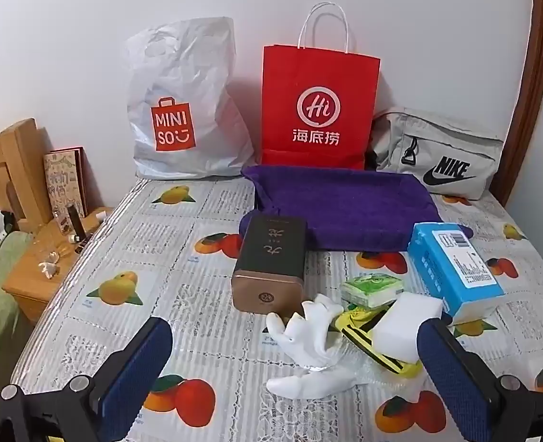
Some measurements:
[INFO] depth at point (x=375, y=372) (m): 0.257
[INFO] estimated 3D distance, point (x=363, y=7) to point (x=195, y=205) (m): 0.573
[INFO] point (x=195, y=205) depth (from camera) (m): 0.528
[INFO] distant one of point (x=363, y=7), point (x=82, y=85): point (x=82, y=85)
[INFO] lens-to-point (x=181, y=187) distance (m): 0.576
